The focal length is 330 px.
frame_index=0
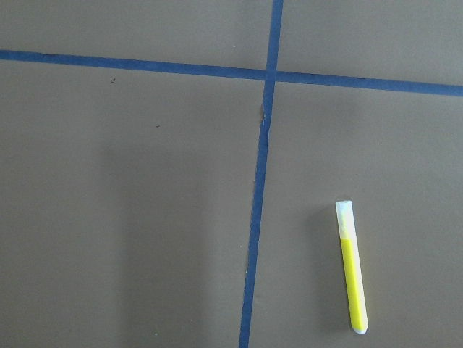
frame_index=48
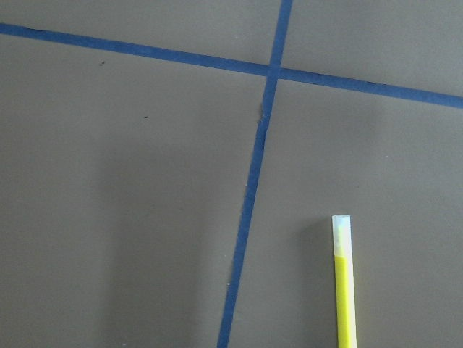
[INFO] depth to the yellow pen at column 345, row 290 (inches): 12
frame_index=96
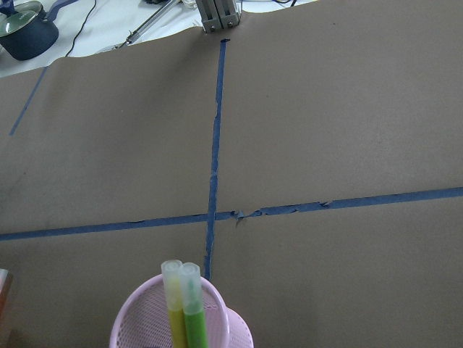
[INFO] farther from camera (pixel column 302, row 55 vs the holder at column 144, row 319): pixel column 302, row 55
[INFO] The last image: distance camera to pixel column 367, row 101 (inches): 17
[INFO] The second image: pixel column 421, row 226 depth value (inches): 12
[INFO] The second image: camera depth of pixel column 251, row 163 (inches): 12
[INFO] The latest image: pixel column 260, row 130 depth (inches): 18
